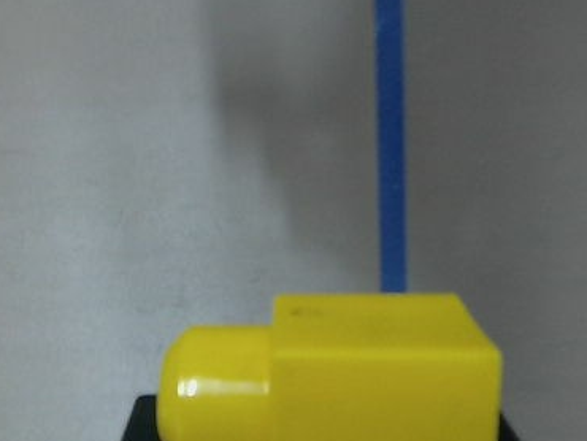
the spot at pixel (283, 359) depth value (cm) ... 12.6
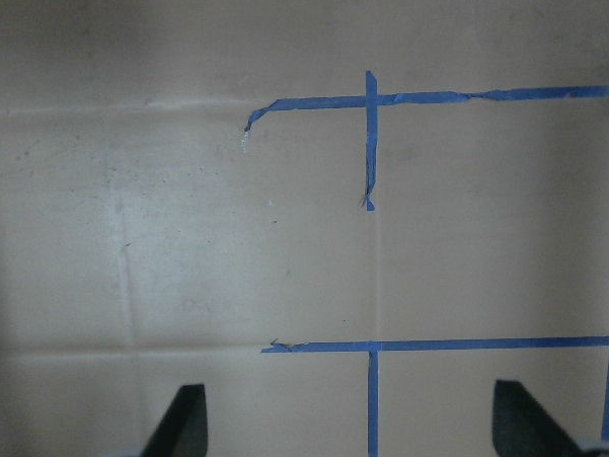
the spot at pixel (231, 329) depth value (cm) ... 48.2
